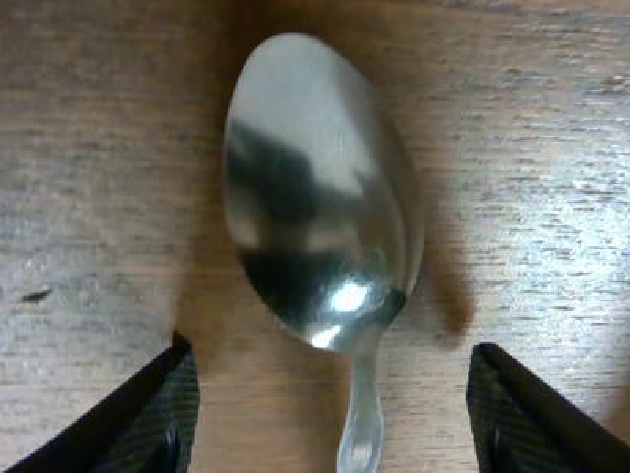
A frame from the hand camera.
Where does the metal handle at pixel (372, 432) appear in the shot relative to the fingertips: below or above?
Below.

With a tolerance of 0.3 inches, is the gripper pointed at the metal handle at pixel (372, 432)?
No.

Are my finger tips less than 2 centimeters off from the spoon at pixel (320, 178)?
No.

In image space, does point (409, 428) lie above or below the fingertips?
Below.

